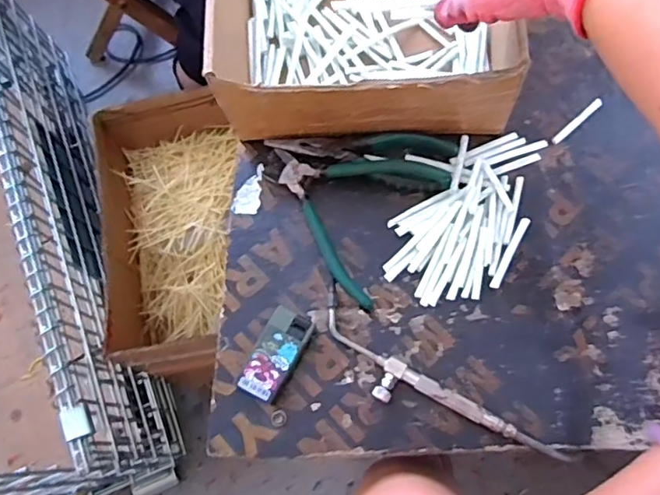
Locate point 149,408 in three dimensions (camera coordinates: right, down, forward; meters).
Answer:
(-0.259, 0.238, 0.843)

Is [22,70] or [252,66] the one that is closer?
[252,66]

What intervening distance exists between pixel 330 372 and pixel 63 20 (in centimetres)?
131.7

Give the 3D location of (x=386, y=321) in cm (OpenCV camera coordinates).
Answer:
(4.6, 5.8, 43.2)

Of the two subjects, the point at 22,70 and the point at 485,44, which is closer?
the point at 485,44

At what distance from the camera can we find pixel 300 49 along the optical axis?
1.667ft

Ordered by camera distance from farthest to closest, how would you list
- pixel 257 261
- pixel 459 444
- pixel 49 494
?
pixel 49 494 > pixel 257 261 > pixel 459 444

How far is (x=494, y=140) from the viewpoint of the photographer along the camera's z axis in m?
0.479

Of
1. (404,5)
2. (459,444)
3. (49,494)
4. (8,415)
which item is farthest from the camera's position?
(8,415)

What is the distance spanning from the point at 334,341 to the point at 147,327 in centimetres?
50.0

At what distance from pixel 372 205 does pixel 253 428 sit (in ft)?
0.654

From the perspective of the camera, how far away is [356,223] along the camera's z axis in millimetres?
462

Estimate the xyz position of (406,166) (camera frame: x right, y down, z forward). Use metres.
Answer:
(0.065, -0.067, 0.452)

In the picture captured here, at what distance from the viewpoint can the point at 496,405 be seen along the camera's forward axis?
15.77 inches

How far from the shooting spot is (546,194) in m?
0.454

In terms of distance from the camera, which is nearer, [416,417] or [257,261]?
[416,417]

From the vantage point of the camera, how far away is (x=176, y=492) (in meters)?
0.966

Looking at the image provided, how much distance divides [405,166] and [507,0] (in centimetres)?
15.3

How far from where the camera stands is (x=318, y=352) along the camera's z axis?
1.412 feet

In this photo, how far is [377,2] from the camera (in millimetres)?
530

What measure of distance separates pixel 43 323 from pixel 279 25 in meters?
0.431

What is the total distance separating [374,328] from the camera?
1.412 feet

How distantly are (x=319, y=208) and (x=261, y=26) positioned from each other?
18.2cm
